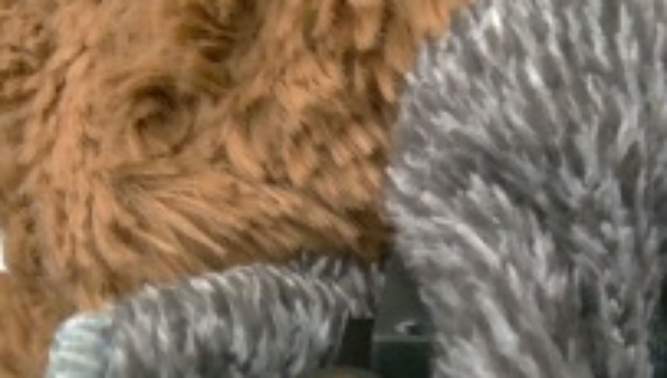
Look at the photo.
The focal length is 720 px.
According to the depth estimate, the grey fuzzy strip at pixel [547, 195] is 8cm from the camera.
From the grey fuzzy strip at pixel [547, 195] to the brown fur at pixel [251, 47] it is 5cm.
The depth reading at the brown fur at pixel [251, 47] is 10cm.
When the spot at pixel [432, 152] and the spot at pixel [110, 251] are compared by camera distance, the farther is the spot at pixel [110, 251].
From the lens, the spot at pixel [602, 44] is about 8cm away.
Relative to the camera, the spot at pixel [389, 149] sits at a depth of 10cm.
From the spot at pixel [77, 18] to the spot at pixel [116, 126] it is 4cm.
